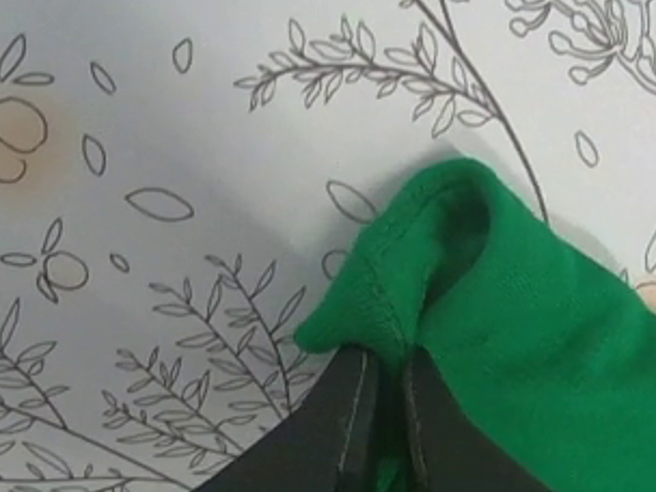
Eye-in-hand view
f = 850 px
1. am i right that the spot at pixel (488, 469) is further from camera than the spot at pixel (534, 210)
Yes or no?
no
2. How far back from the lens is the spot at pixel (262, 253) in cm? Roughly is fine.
It's 15 cm away.
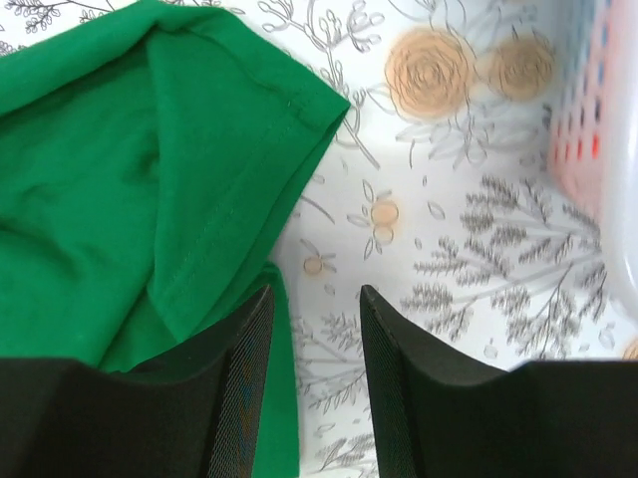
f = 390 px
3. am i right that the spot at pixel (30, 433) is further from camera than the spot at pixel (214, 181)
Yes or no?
no
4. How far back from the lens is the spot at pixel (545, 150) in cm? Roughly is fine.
It's 18 cm away.
